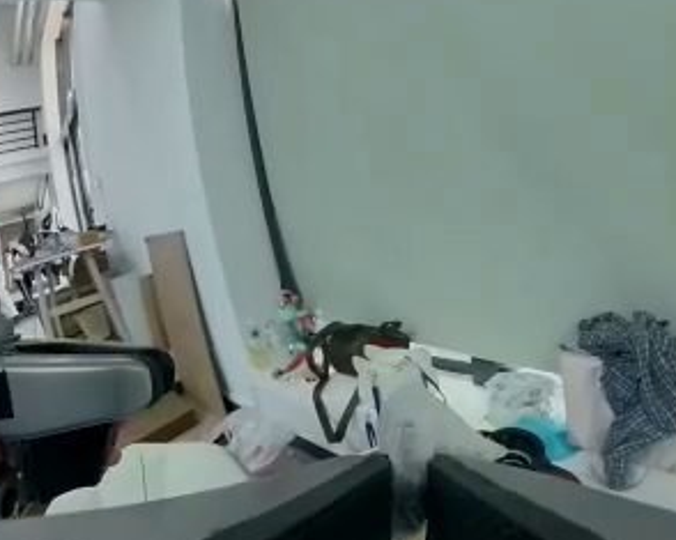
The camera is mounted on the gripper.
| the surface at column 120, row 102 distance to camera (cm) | 185.6 |
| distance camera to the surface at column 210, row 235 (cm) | 137.7 |
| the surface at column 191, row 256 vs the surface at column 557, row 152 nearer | surface at column 557, row 152 |
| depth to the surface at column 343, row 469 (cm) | 9.3 |
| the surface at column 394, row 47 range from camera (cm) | 85.6 |
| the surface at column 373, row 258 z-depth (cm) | 112.6 |
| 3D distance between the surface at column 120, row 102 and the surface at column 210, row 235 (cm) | 124.3 |
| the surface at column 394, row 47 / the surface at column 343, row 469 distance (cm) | 102.1 |
